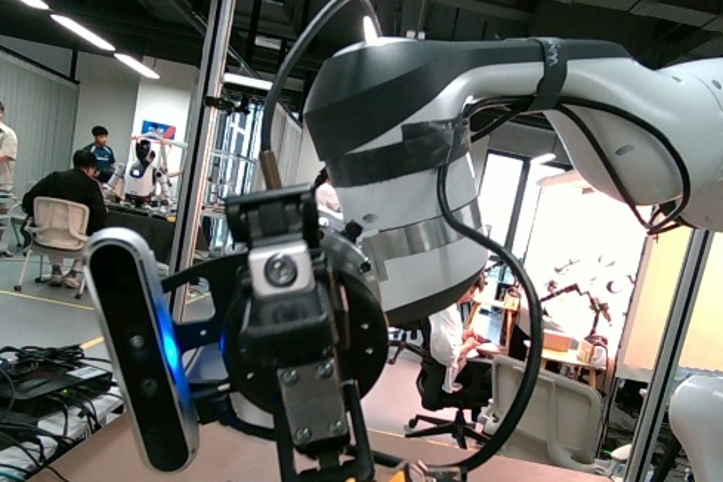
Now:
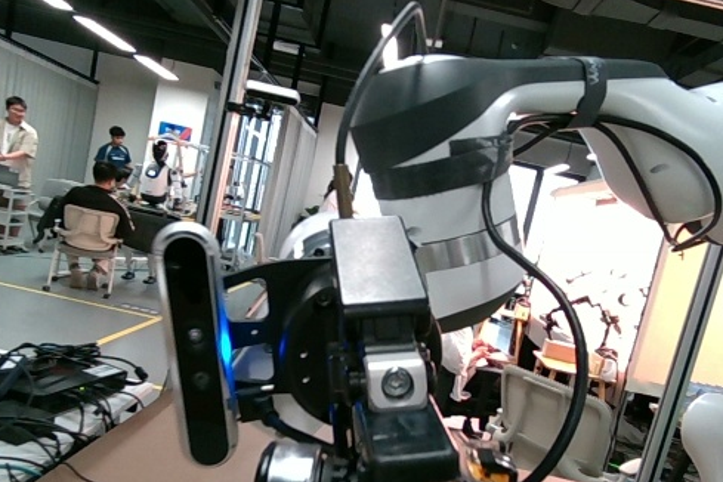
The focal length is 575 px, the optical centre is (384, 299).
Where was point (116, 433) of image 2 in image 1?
[99, 436]
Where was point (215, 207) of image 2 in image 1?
[195, 206]
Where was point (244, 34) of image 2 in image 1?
[220, 28]
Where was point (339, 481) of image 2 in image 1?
moved
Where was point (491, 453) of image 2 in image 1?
moved
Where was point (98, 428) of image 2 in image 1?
[83, 430]
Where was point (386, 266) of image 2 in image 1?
moved
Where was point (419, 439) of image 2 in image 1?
moved
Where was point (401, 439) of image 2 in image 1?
moved
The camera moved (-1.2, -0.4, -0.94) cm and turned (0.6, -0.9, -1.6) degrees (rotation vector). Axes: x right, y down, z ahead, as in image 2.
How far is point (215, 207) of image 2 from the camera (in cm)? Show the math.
Same point in image 1: (195, 206)
Lens distortion: small
With the camera's turn undone = (195, 206) rotated by (-0.6, 0.9, 1.6) degrees = (208, 208)
Shift in x = 208 - 215 = -7 px, too small to triangulate
Depth ~ 129.0 cm
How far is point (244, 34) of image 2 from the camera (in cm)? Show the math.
Same point in image 1: (220, 28)
Lens distortion: small
With the camera's turn undone = (220, 28) rotated by (-0.6, 0.9, 1.6) degrees = (238, 32)
Shift in x = 238 - 244 = -6 px, too small to triangulate
Depth ~ 124.2 cm
